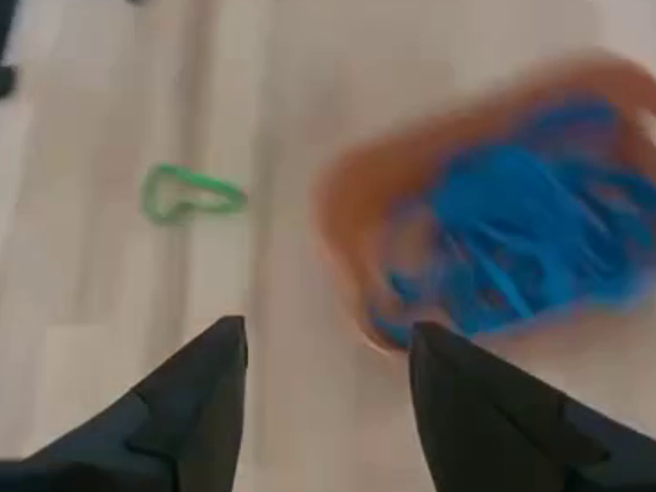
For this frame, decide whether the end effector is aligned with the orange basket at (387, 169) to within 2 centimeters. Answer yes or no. no
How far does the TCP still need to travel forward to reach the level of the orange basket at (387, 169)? approximately 18.8 centimeters
